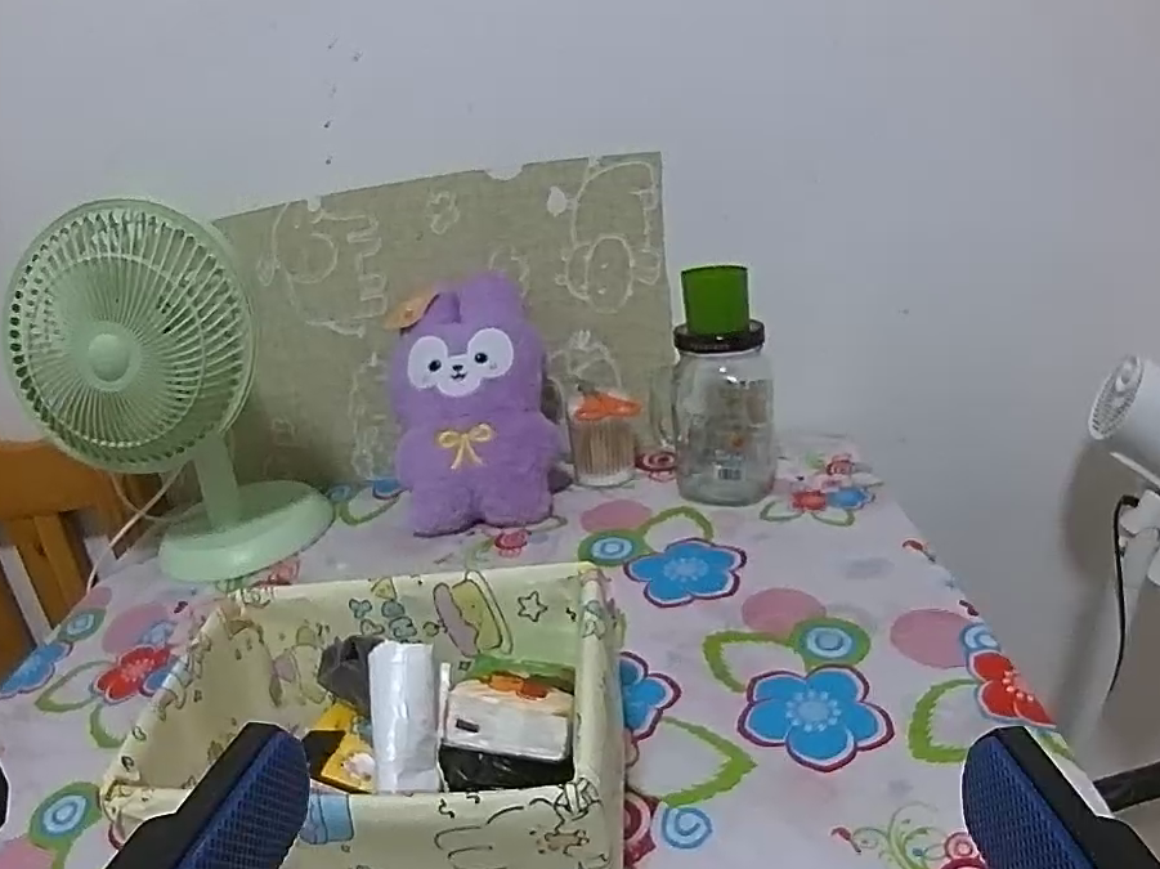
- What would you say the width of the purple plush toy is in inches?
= 4.8
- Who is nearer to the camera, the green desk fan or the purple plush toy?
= green desk fan
